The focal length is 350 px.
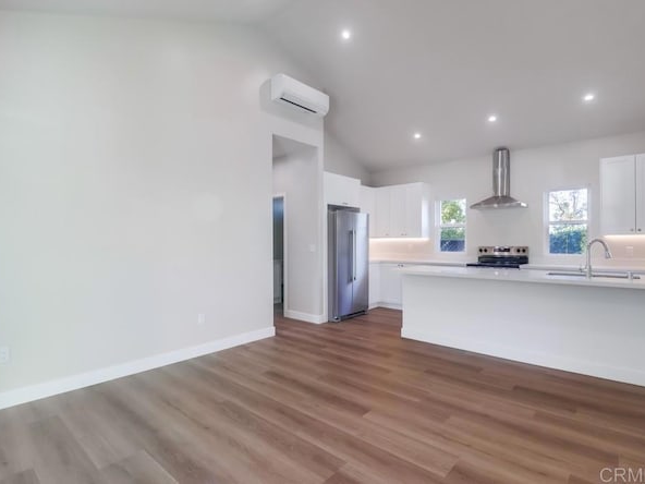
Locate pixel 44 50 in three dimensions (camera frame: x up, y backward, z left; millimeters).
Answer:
(1648, -2951, 2399)

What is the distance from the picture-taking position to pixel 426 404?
9.04ft

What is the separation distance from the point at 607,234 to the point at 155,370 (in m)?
6.12

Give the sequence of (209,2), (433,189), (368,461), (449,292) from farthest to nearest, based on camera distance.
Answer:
(433,189) > (449,292) > (209,2) > (368,461)

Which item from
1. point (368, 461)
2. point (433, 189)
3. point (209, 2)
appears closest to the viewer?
point (368, 461)

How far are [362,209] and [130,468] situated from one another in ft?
18.1

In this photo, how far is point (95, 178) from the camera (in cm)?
324

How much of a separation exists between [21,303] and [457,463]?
3.49 metres

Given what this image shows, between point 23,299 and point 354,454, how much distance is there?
2919mm

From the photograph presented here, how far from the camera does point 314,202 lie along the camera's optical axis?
212 inches

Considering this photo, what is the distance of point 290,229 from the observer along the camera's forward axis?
5.74 meters

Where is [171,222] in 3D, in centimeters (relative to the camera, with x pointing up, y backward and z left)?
(21, -375, 165)

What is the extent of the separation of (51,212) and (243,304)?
2250 millimetres

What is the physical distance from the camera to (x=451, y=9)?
3774 mm

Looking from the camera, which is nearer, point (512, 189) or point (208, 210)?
point (208, 210)

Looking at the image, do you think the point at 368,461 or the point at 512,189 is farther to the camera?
the point at 512,189

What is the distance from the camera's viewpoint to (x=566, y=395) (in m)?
2.94

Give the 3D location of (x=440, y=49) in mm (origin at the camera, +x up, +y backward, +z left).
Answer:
(2370, -4268, -1455)

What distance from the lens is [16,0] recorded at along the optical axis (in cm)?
269

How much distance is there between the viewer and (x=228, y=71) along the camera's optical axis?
425 centimetres

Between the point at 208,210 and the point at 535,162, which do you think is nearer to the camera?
the point at 208,210

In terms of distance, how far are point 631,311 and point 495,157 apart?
3439 millimetres

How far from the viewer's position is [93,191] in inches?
127
